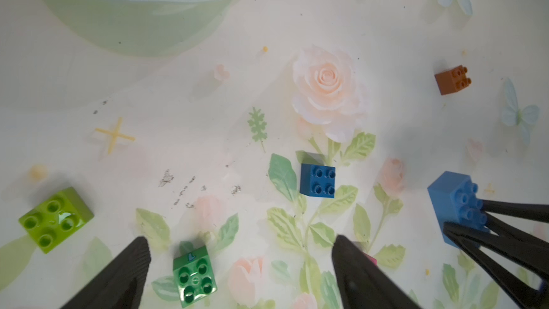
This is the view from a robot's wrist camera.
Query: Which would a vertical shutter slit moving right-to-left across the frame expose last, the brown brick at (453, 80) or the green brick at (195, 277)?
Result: The green brick.
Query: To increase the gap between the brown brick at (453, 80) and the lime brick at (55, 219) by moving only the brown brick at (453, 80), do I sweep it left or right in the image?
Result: Right.
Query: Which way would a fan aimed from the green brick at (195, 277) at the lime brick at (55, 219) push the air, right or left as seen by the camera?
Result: Left.
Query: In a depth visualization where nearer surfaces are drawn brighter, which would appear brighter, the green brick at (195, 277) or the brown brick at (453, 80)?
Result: The green brick.
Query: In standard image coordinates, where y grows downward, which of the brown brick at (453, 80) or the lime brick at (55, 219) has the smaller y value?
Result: The brown brick.
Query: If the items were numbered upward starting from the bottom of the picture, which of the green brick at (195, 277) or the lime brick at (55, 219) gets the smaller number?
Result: The green brick.
